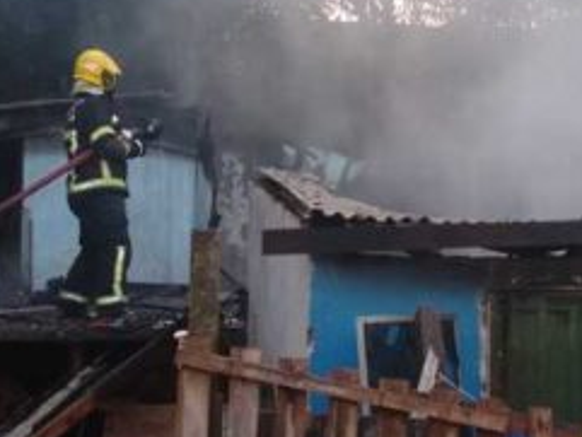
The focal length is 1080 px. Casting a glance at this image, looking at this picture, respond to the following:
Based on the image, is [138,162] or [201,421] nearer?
[201,421]

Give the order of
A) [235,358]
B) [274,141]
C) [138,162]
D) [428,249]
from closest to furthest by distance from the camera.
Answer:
[235,358] < [428,249] < [138,162] < [274,141]

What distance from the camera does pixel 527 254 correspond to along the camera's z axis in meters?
5.79

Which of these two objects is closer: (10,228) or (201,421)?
(201,421)

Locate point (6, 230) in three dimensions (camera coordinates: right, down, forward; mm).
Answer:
(-3273, 142, 12965)

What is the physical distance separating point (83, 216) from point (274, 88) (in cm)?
892

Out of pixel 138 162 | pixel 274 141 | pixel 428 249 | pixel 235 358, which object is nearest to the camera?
pixel 235 358

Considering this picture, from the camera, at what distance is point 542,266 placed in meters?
5.78

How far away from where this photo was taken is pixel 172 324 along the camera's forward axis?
782 centimetres

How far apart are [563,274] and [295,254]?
4.86 ft

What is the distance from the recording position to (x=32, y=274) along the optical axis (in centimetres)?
1189

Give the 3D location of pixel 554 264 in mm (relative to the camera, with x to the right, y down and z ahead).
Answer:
(1426, 249, 5767)

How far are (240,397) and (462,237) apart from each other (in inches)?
79.3

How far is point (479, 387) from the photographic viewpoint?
5.75 m

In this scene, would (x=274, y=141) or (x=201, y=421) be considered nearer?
(x=201, y=421)

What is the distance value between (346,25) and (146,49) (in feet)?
9.89

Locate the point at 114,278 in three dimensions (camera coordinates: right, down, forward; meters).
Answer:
(-1.27, 0.44, 8.05)

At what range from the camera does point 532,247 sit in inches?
216

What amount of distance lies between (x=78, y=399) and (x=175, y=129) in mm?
5949

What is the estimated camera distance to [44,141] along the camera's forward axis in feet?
39.7

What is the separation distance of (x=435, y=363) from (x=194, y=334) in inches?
42.3

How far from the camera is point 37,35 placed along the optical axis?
15651 mm

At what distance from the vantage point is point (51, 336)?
25.9ft
